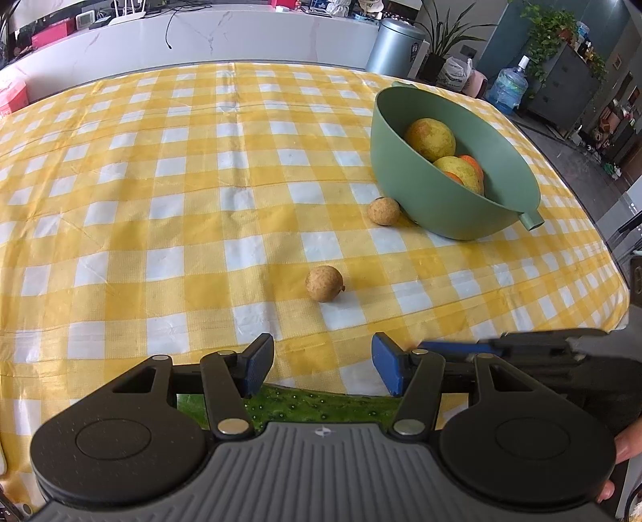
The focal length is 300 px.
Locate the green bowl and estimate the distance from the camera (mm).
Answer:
[441,201], 223 mm

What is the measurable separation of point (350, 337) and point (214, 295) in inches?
3.92

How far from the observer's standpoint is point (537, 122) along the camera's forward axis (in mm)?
2303

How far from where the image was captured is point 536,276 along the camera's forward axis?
11.62 inches

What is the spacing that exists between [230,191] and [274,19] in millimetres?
1524

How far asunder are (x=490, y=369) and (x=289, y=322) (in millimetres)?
142

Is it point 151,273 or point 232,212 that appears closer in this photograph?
point 151,273

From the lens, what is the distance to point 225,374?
0.085 meters

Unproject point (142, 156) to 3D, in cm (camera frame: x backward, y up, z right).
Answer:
(-25.2, 11.5, -18.5)

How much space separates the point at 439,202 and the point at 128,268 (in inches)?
9.75

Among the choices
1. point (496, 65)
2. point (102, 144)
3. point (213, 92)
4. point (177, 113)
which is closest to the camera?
point (102, 144)

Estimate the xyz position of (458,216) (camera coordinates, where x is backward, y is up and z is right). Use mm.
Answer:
(-229, 43, 113)

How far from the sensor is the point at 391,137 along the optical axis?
0.221 meters

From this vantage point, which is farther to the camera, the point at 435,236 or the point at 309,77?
the point at 309,77

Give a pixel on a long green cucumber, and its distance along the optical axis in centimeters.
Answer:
(305, 406), 14.2 centimeters

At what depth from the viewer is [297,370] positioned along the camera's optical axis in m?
0.185

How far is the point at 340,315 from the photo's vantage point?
21.4cm

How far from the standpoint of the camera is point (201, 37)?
109.9cm

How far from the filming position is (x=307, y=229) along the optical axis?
0.248 meters
